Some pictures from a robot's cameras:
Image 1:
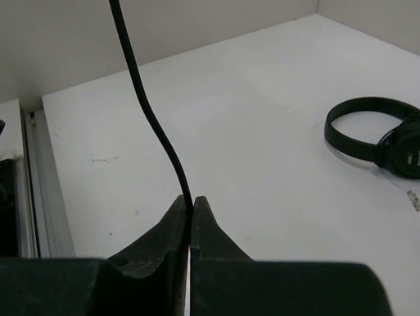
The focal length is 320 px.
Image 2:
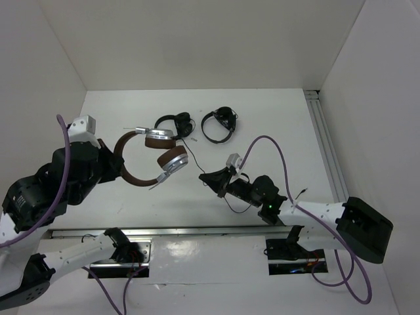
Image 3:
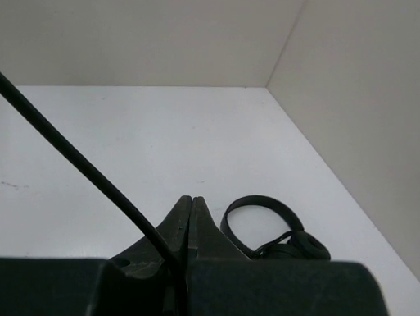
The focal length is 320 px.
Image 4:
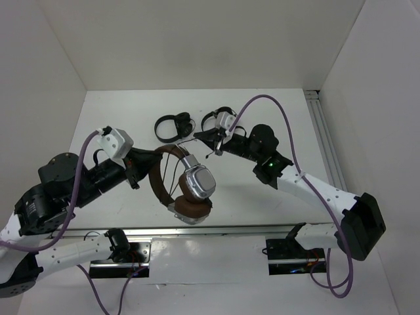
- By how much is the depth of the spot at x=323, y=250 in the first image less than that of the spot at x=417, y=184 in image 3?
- 8.3 in.
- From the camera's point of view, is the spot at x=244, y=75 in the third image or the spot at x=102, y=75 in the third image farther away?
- The spot at x=244, y=75 in the third image.
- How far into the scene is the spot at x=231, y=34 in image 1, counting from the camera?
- 29.8 in.
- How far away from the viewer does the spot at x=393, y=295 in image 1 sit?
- 12.0 in.
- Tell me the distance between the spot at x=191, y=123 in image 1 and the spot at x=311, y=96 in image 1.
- 8.4 in.
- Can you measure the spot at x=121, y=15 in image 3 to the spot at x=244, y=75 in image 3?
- 14.0 in.
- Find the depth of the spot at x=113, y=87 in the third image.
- 28.5 in.
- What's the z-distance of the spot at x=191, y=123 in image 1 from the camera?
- 20.9 in.
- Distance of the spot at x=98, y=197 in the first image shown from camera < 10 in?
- Nope.
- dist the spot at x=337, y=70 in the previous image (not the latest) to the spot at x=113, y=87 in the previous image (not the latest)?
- 19.3 in.
